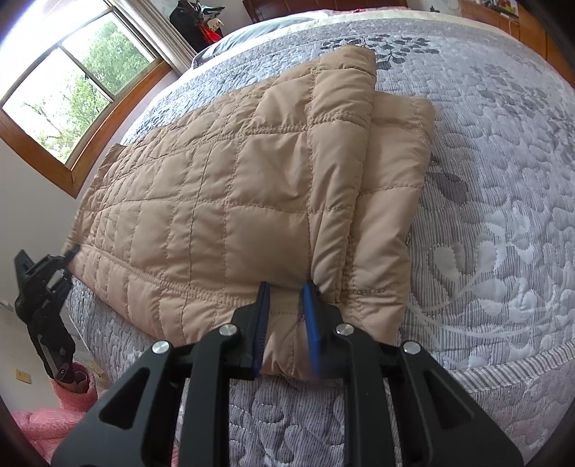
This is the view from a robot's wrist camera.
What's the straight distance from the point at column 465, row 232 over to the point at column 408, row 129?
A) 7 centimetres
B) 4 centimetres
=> A
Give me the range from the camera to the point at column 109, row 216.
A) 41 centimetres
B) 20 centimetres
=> B
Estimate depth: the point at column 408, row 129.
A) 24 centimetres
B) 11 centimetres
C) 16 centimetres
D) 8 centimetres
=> B
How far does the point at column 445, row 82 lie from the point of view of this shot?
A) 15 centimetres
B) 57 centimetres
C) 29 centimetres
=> A
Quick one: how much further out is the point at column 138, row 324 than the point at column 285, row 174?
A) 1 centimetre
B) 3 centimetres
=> B
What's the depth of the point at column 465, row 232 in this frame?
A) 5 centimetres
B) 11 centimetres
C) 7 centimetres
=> B
